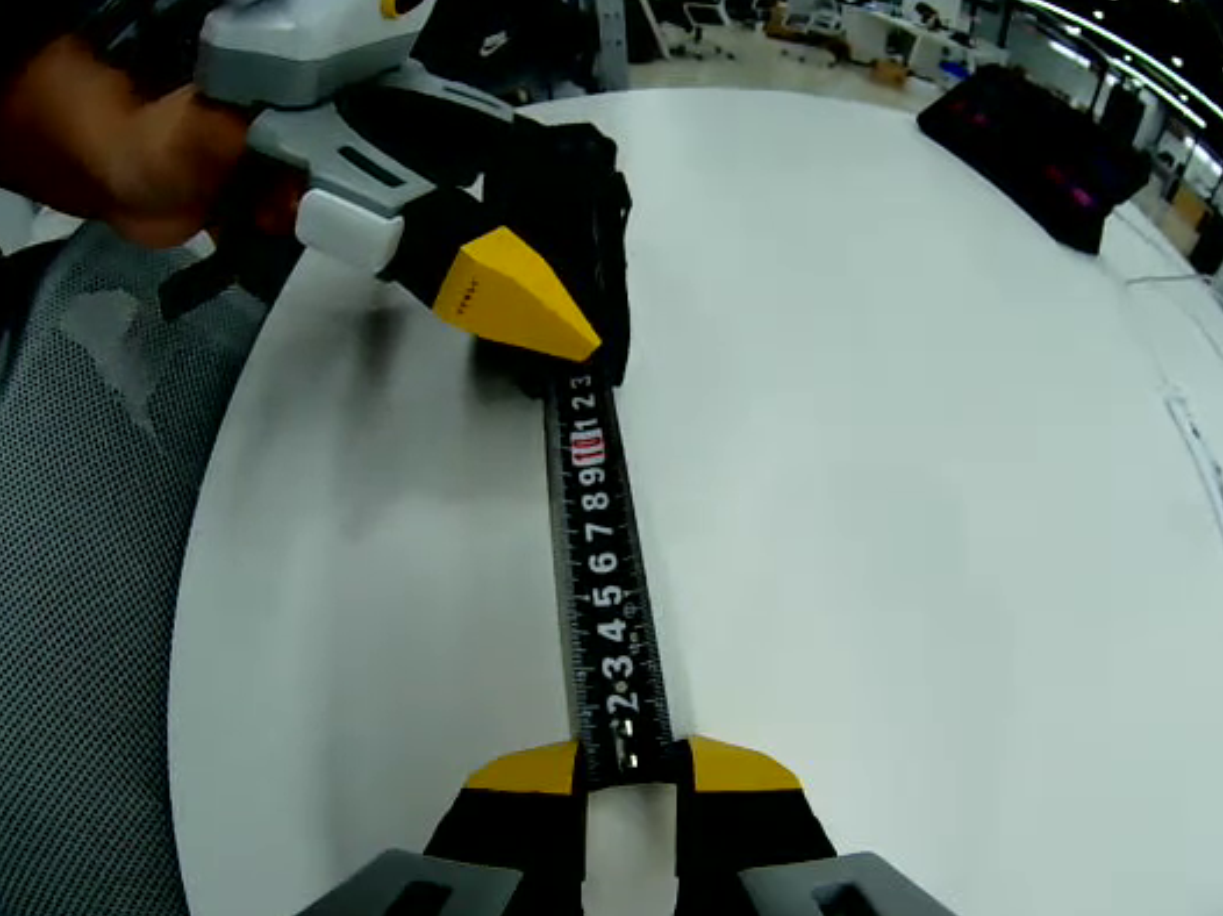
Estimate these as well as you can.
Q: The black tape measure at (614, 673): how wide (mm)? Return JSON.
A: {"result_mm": 22}
